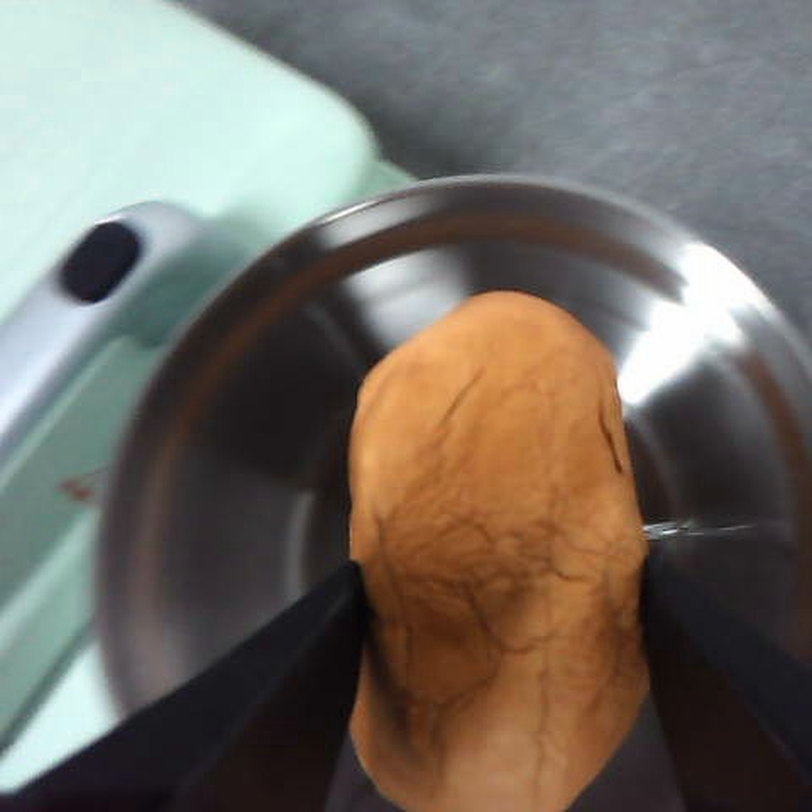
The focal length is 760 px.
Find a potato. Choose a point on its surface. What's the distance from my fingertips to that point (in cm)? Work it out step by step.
Where the fingertips would meet: pixel (506, 586), depth ≈ 12.3 cm
Potato: pixel (499, 550), depth ≈ 11.2 cm
Forward = object depth - fingertip depth = 11.2 - 12.3 = -1.1 cm
Right of the fingertips ≈ -0.1 cm
Down from the fingertips ≈ -0.8 cm
Total distance = √(forward² + right² + down²) = √((-1.1)² + (-0.1)² + (-0.8)²) = 1.4 cm
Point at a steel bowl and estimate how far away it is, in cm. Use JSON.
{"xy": [225, 516], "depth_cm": 18.5}
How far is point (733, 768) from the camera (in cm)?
8.4
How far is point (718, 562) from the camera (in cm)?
19.2
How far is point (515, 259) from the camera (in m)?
0.185
